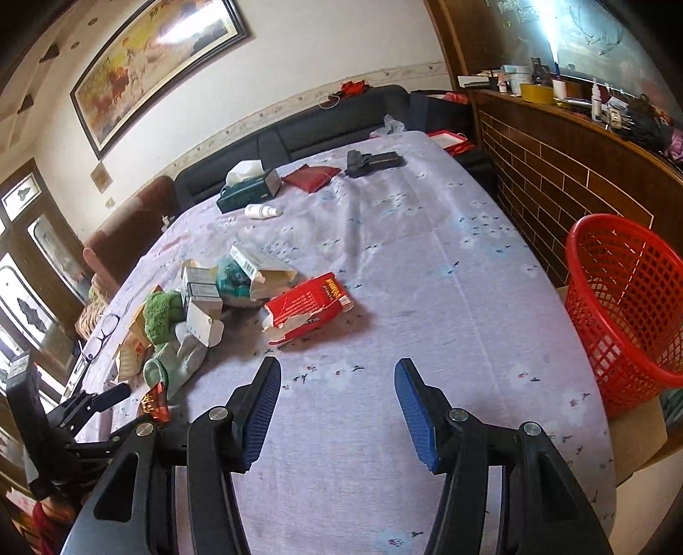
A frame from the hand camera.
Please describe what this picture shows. The picture shows a gripper's dark jaws in front of a cloth-covered table holding assorted packets and boxes, in a room with a sofa, a framed picture and a plastic basket.
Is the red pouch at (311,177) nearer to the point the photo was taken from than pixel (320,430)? no
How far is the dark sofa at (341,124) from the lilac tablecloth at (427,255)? 55.6 in
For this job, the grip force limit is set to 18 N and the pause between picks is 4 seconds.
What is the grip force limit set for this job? The grip force limit is set to 18 N.
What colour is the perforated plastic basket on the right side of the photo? The perforated plastic basket is red.
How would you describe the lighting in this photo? Bright indoor lighting, with some glare
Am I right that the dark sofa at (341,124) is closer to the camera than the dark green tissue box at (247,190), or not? no
